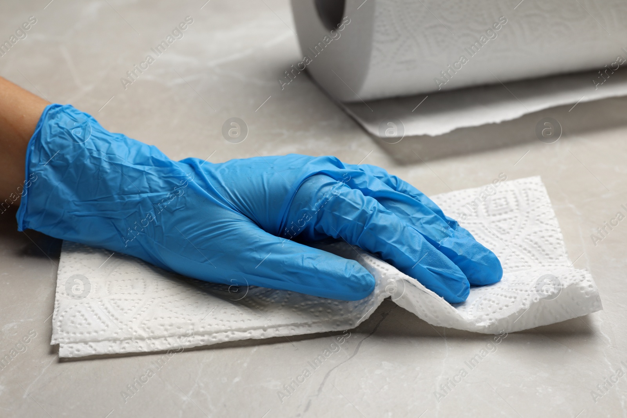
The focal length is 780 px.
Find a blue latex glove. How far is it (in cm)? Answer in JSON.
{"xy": [239, 214], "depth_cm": 36.6}
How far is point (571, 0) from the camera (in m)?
0.473
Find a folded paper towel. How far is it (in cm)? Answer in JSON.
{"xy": [262, 312], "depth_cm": 35.9}
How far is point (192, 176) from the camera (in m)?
0.378
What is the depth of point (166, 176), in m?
0.375
